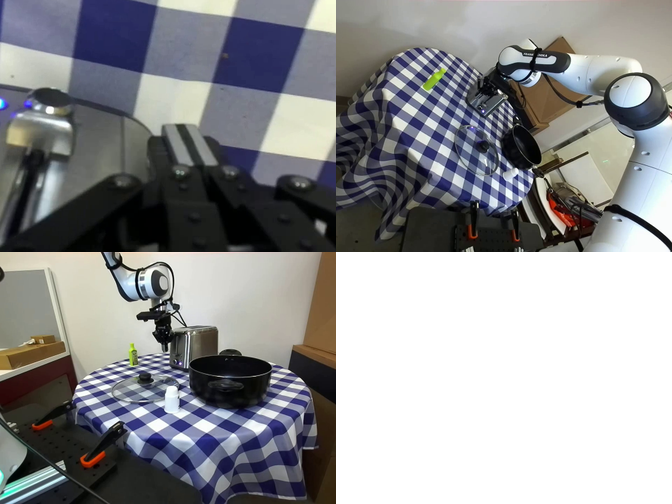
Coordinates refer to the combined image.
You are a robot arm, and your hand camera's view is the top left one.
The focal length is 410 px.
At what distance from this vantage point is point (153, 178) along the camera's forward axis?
0.15 meters

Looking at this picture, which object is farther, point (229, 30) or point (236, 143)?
point (236, 143)

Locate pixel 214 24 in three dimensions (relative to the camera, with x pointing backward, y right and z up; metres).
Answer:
(-0.242, 0.027, 0.059)

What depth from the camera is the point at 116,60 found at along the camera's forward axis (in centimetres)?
24.5

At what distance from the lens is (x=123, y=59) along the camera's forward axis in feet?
0.80

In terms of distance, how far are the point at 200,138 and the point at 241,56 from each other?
0.351 feet

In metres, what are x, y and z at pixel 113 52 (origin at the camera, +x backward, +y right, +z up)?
(-0.242, -0.033, 0.044)

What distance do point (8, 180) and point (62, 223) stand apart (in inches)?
3.10

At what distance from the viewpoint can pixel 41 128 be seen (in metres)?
0.19

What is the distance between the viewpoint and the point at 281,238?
9.9 cm

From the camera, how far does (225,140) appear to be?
0.903ft

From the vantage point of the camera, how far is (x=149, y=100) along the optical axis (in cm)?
25.8

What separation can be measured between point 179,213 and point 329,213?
4.4 cm

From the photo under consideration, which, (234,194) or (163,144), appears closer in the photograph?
(234,194)

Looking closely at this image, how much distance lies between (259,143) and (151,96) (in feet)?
0.25

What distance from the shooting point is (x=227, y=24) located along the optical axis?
0.24m

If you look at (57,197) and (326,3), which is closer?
(57,197)
